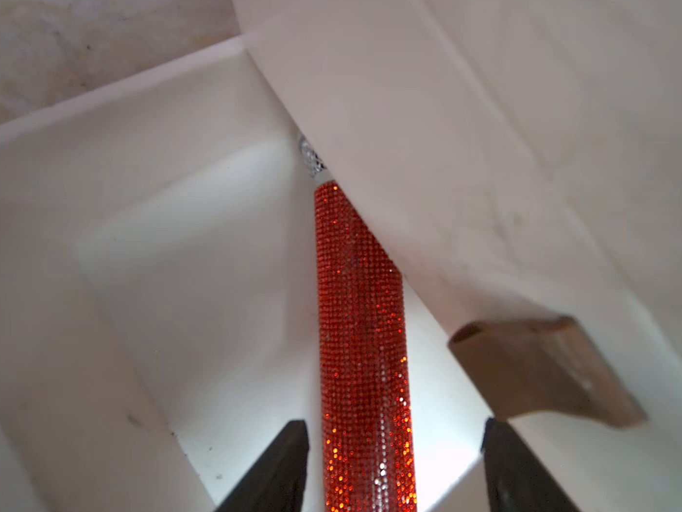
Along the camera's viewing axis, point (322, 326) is 138 mm out.
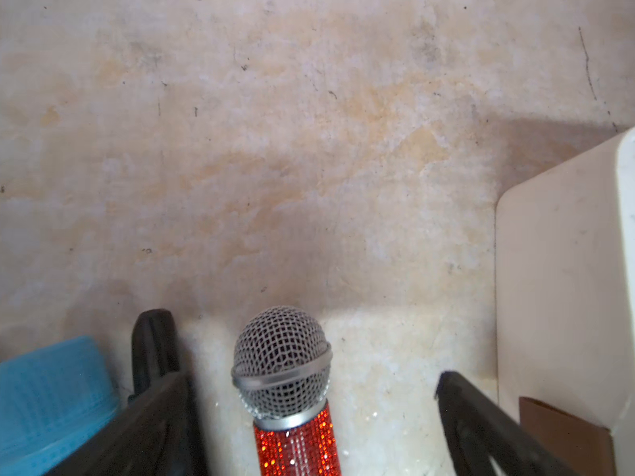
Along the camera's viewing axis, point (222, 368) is 160 mm out.
